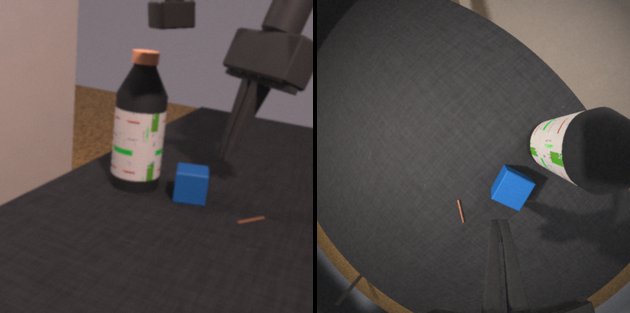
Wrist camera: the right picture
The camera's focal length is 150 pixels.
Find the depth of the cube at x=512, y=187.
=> 15.0 centimetres
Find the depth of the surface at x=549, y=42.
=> 44.4 centimetres
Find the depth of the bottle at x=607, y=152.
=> 5.0 centimetres
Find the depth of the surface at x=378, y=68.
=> 18.6 centimetres
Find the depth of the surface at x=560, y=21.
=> 30.3 centimetres
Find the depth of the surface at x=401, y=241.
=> 21.9 centimetres
